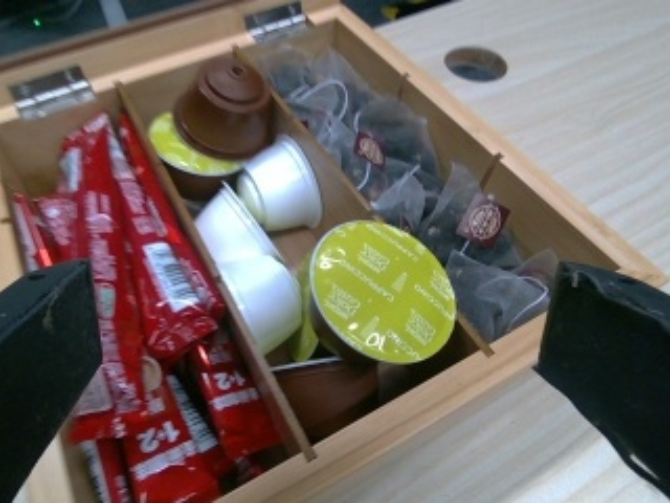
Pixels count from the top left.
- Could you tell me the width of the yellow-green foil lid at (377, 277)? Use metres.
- 0.05 m
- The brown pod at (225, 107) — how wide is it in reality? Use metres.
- 0.05 m
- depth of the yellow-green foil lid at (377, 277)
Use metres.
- 0.16 m
